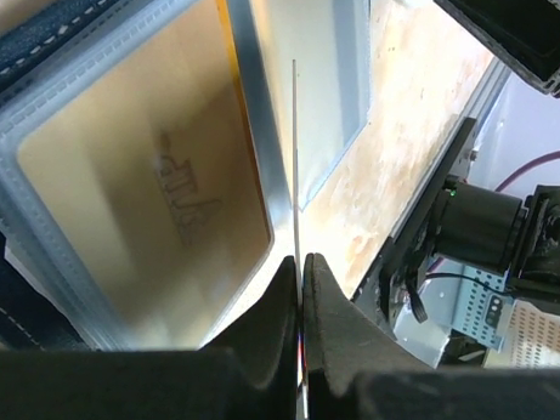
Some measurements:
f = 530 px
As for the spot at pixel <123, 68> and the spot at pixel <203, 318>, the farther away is the spot at pixel <203, 318>.
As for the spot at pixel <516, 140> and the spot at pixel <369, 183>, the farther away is the spot at pixel <516, 140>.
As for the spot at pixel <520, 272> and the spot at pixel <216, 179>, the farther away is the spot at pixel <520, 272>.
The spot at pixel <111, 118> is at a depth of 9.3 cm.
